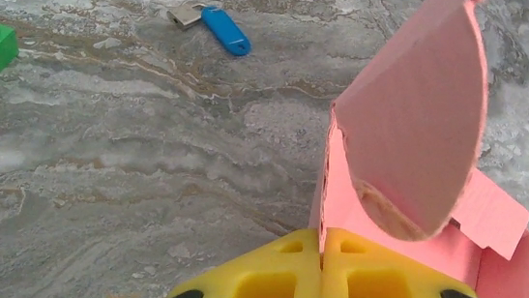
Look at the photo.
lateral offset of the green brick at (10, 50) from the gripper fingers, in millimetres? 172 millimetres left
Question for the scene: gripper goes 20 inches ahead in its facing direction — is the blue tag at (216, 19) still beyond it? nope
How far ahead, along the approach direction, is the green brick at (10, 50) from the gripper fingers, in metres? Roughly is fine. about 0.13 metres
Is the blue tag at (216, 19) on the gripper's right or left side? left
